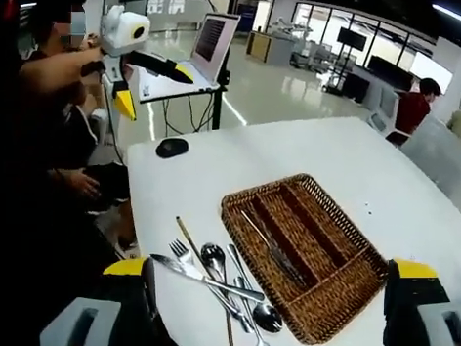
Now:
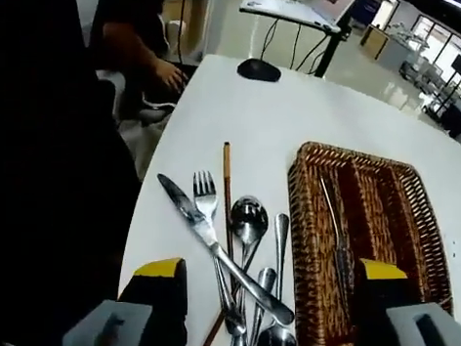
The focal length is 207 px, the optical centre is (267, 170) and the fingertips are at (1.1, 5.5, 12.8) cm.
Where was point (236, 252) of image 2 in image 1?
[216, 276]
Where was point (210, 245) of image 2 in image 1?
[201, 279]
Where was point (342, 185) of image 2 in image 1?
[257, 210]
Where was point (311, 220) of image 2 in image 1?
[244, 242]
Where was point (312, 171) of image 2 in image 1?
[235, 211]
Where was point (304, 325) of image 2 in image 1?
[272, 297]
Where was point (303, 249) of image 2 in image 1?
[249, 258]
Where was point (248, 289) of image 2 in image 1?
[233, 292]
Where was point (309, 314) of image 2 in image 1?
[269, 289]
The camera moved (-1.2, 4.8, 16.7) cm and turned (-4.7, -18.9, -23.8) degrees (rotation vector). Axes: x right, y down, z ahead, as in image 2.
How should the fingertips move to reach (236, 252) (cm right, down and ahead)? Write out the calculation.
Match in image 1: (216, 276)
Lens distortion: too large to triangulate
Estimated depth: about 21.8 cm
Right of the camera: about -3.5 cm
Down from the camera: about 9.3 cm
Offset = (right, down, depth) - fingertips = (-3.5, 9.3, 21.8) - (1.1, 5.5, 12.8) = (-4.6, 3.8, 9.0) cm
Would the fingertips close on that exact spot? no
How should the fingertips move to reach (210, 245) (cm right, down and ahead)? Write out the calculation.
Match in image 1: (201, 279)
Lens distortion: too large to triangulate
Estimated depth: about 20.8 cm
Right of the camera: about -6.2 cm
Down from the camera: about 8.2 cm
Offset = (right, down, depth) - fingertips = (-6.2, 8.2, 20.8) - (1.1, 5.5, 12.8) = (-7.3, 2.7, 8.0) cm
Would the fingertips close on that exact spot? no
